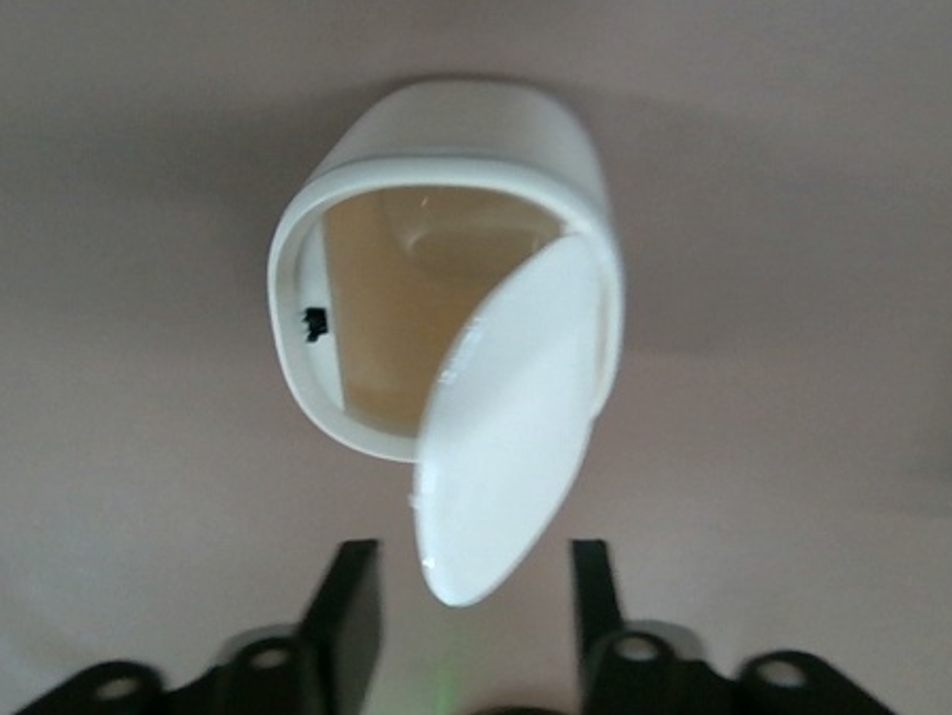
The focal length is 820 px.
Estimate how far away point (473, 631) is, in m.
0.59
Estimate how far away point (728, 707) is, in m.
0.10
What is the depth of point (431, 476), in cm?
22.5
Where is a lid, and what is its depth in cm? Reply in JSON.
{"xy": [505, 429], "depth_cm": 26.2}
